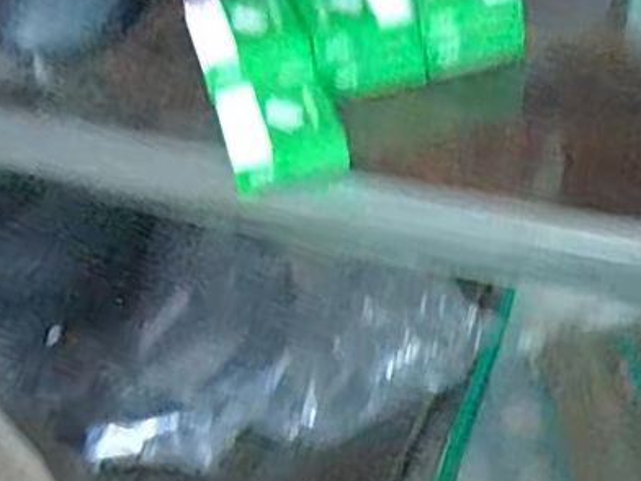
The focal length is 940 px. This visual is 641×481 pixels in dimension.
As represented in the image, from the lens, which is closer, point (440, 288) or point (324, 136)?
point (324, 136)

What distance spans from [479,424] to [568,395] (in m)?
0.068

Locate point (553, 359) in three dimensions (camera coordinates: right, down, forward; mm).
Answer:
(176, 90, 694)

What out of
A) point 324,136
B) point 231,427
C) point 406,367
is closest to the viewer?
point 324,136

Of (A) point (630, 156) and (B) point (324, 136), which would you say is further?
(A) point (630, 156)

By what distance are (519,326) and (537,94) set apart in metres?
0.181

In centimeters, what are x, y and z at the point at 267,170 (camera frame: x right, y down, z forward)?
(-2.0, -2.7, 36.9)

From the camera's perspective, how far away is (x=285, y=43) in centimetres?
39.2

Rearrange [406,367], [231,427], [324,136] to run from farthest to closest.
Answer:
[406,367], [231,427], [324,136]

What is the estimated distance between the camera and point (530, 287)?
723mm

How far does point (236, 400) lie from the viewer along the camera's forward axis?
64.5 cm

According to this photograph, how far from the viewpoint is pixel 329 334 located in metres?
0.689

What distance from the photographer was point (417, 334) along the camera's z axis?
0.710 m

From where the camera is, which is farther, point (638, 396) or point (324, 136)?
point (638, 396)

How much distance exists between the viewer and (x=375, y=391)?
70.1 centimetres

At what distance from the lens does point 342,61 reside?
0.391 meters

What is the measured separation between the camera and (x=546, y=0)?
25.39 inches

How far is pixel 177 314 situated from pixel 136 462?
0.373 ft

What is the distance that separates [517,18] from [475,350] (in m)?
0.363

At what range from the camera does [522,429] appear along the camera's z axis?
0.664 m

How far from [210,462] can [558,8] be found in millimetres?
393

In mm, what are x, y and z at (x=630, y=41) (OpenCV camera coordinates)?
(213, -137, 630)

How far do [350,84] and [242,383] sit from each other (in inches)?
12.12
